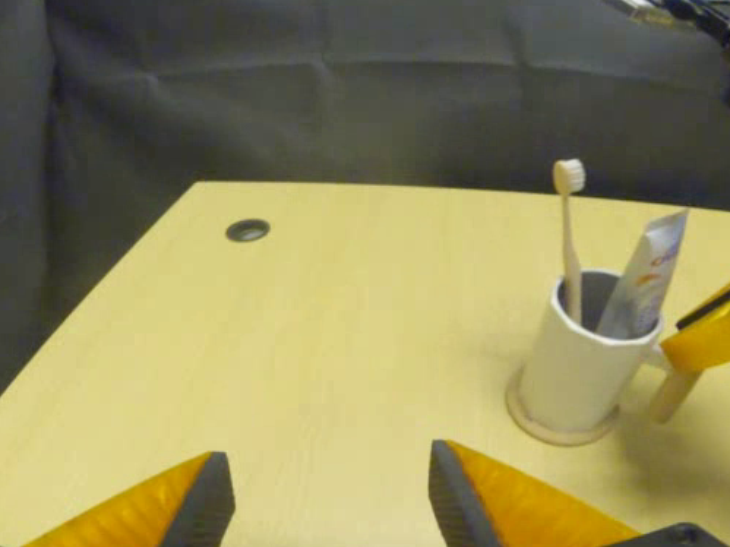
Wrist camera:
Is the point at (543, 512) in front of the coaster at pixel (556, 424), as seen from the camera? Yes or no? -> yes
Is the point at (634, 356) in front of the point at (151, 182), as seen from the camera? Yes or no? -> yes
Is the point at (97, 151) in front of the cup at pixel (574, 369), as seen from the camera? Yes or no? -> no
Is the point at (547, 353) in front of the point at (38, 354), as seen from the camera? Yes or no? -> yes
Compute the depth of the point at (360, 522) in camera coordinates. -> 24.6 centimetres
